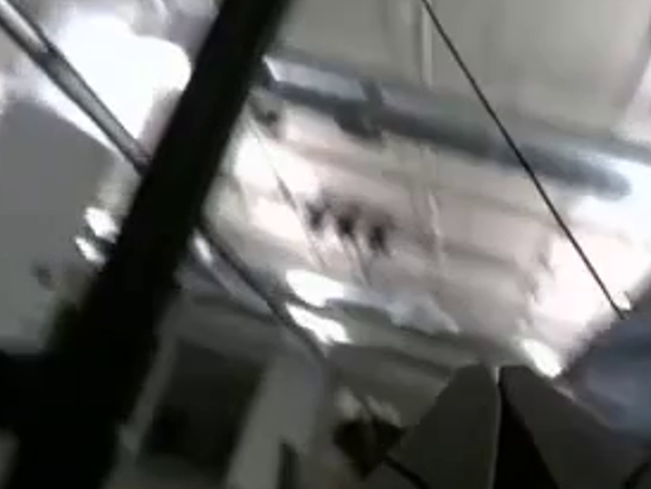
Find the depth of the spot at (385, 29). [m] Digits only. 2.963
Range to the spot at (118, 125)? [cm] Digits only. 370.6
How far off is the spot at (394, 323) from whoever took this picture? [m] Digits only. 5.260
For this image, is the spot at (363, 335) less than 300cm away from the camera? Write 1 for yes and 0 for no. 0
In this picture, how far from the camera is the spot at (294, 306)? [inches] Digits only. 204.7
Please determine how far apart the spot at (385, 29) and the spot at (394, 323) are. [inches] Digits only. 105.4
